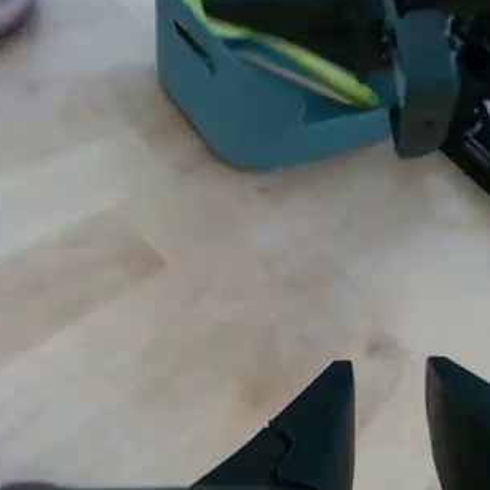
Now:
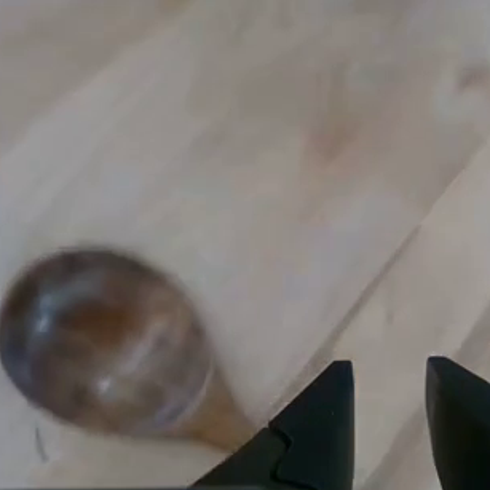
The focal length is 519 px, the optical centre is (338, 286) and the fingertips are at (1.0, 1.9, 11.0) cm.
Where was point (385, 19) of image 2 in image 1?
[309, 301]
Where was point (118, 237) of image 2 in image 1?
[61, 468]
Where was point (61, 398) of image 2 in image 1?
out of view
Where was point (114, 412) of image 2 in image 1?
out of view
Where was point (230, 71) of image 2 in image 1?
[181, 332]
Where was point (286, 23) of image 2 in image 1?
[230, 299]
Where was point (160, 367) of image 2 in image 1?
out of view
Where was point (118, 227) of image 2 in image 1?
[61, 460]
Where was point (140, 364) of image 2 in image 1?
out of view
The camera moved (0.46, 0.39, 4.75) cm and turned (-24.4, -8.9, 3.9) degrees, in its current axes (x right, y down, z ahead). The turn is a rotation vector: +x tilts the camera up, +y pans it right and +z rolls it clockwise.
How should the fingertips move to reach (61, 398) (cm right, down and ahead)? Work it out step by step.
In image 1: out of view, so can't triangulate
Estimated depth ≈ 16.2 cm
Right of the camera = (x - centre x) × depth / focal length = (61 - 338) × 16.2 / 519 = -8.6 cm
Down from the camera = (y - centre y) × depth / focal length = (398 - 286) × 16.2 / 519 = 3.5 cm
From the fingertips = (right, down, depth) - fingertips = (-8.6, 3.5, 16.2) - (1.0, 1.9, 11.0) = (-9.6, 1.6, 5.2) cm
Between the fingers? no
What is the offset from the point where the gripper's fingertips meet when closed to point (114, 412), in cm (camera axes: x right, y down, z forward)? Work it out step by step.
In image 1: out of view, so can't triangulate
Estimated depth ≈ 16.7 cm
Right of the camera = (x - centre x) × depth / focal length = (114 - 338) × 16.7 / 519 = -7.2 cm
Down from the camera = (y - centre y) × depth / focal length = (412 - 286) × 16.7 / 519 = 4.1 cm
From the fingertips = (right, down, depth) - fingertips = (-7.2, 4.1, 16.7) - (1.0, 1.9, 11.0) = (-8.2, 2.2, 5.7) cm
Between the fingers? no
